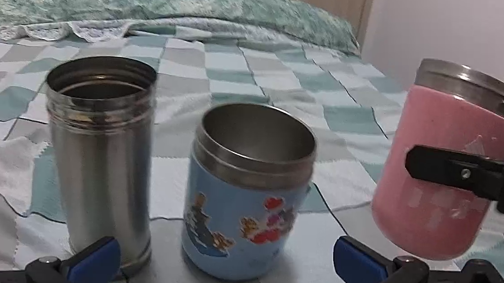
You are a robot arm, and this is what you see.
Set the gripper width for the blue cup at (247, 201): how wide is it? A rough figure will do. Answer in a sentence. It measures about 75 millimeters.
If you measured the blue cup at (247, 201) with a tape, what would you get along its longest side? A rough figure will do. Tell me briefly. Somewhere around 131 millimeters.
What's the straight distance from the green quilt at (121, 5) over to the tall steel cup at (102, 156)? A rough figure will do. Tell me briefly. About 882 millimeters.
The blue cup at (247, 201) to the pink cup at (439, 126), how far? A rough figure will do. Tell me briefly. Around 120 millimeters.
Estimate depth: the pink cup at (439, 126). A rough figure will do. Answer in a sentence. It's about 160 millimeters away.
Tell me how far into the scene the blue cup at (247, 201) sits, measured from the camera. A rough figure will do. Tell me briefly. Roughly 193 millimeters.
